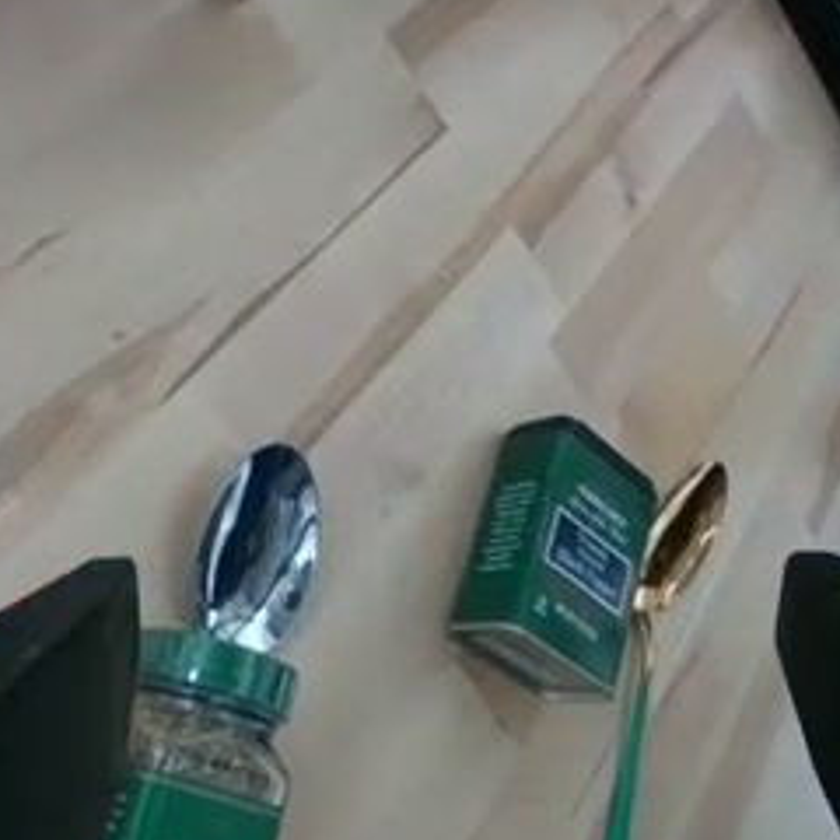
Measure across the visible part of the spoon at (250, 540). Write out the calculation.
True size ≈ 3.3 cm
Endpoints: (209, 527), (315, 563)
Apparent size = √((315 - 209)² + (563 - 527)²) = 112 px
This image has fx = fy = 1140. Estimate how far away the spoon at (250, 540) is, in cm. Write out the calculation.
Depth = focal length · true size / apparent size = 1140 · 3.3 / 112 = 33.6 cm
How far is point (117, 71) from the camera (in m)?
0.338
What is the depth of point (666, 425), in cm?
47.8
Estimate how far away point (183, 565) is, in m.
0.322
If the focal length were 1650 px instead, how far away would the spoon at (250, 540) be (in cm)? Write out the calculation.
Depth = focal length · true size / apparent size = 1650 · 3.3 / 112 = 48.6 cm
